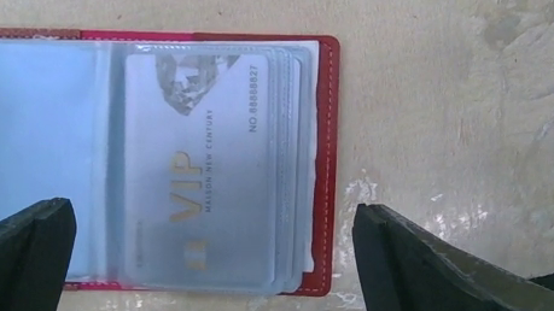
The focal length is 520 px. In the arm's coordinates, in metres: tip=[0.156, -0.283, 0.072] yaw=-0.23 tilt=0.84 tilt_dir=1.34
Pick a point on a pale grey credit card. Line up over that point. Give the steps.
Pale grey credit card: pixel (200, 221)
Where the gripper would land: (216, 194)
Error right in the picture ~ -0.006 m
Error up in the picture ~ -0.011 m
Picture right, in the arm's axes = (cos(yaw), sin(yaw)) = (cos(-0.23), sin(-0.23)) = (0.974, -0.228)
Picture up, in the arm's axes = (-sin(yaw), cos(yaw)) = (0.228, 0.974)
Move = error right * picture right + error up * picture up = -0.006 * (0.974, -0.228) + (-0.011) * (0.228, 0.974) = (-0.008, -0.009) m
Target = tip + move = (0.156, -0.283) + (-0.008, -0.009) = (0.148, -0.292) m
Length of the move = sqrt((-0.008)**2 + (-0.009)**2) = 0.012 m
Lined up before moving (within 0.02 m)? 0.012 < 0.02, so yes
